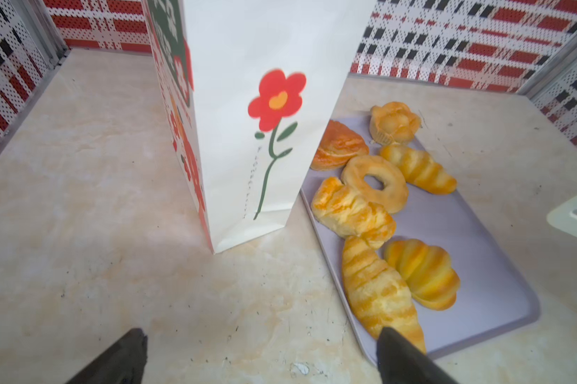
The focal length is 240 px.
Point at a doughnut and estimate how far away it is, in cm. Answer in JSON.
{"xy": [365, 165], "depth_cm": 38.1}
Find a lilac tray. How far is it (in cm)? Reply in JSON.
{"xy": [496, 306], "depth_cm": 31.5}
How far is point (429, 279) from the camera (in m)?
0.283
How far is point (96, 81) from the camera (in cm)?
44.8
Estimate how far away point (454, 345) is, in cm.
28.3
